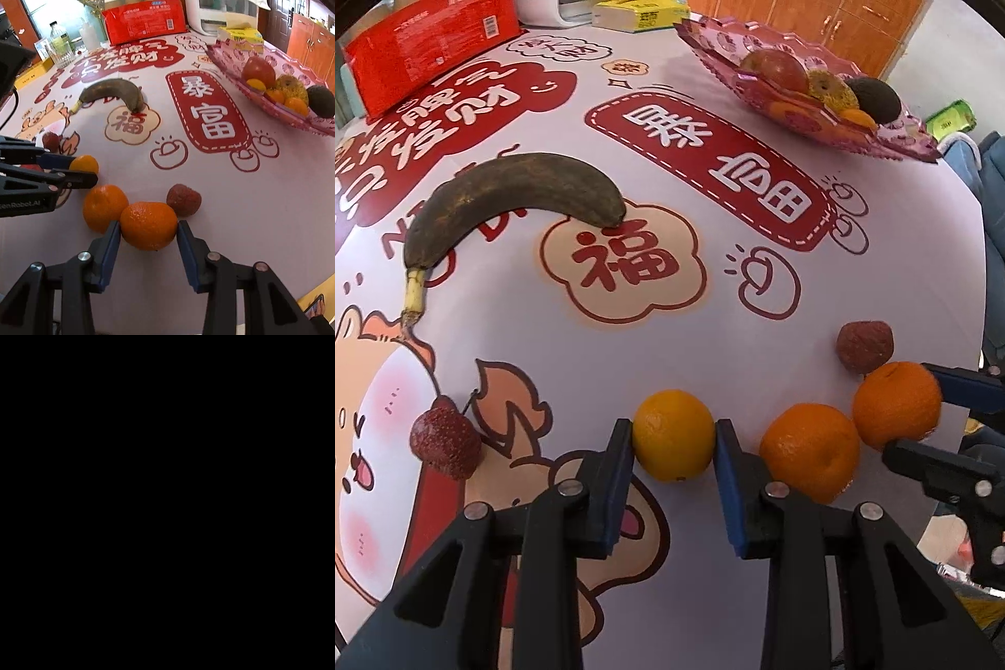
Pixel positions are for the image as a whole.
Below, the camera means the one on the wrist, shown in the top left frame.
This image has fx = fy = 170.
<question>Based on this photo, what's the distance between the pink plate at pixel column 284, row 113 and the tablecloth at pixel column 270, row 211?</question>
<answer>The distance is about 10.5 centimetres.</answer>
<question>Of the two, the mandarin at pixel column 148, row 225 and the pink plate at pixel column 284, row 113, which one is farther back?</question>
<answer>The pink plate, it's more distant.</answer>
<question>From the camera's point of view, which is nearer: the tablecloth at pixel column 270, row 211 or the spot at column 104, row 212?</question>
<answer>Looks like the spot at column 104, row 212.</answer>
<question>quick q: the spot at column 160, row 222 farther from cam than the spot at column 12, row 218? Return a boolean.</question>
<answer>false</answer>
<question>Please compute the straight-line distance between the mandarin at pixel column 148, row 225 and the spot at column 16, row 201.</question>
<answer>My estimate is 8.8 centimetres.</answer>
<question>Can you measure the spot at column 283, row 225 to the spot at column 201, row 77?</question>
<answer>They're about 27.9 centimetres apart.</answer>
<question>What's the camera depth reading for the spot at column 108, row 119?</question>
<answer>23.5 centimetres, roughly.</answer>
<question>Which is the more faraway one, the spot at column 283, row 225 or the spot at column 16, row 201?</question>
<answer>The spot at column 283, row 225 lies farther out.</answer>
